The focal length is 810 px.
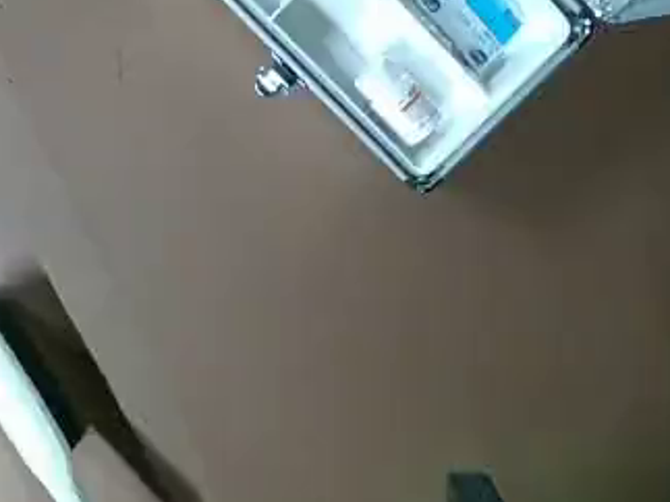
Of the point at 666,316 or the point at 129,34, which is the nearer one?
the point at 129,34

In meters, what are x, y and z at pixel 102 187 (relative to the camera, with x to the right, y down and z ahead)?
(-0.186, -0.051, 0.627)

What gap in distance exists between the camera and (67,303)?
2.135 ft

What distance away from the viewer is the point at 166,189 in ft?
2.082

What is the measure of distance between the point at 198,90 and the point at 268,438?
1.013 feet

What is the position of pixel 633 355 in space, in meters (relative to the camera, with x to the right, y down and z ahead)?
(0.261, 0.091, 0.737)

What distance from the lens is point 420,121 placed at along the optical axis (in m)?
0.540

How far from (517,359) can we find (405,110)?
28.7 cm

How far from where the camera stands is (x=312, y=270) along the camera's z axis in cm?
67.2

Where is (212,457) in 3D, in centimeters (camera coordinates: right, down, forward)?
(-10.9, 18.0, 70.9)

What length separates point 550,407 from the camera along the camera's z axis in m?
0.741

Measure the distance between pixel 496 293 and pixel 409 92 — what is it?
0.235 meters

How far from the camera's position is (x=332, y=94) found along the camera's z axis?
1.714 ft

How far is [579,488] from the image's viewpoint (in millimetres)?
770

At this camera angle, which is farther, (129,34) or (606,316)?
(606,316)

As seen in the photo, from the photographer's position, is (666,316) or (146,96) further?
(666,316)

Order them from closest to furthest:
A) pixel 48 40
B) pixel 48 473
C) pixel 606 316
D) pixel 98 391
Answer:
pixel 48 40 < pixel 48 473 < pixel 98 391 < pixel 606 316

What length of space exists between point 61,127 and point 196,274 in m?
0.161

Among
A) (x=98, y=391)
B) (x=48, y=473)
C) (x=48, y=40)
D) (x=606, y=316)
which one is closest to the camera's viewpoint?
(x=48, y=40)

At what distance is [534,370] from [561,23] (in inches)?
12.64

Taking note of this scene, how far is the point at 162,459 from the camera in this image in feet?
2.308

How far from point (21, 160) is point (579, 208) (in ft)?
1.502

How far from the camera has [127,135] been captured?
0.618 meters
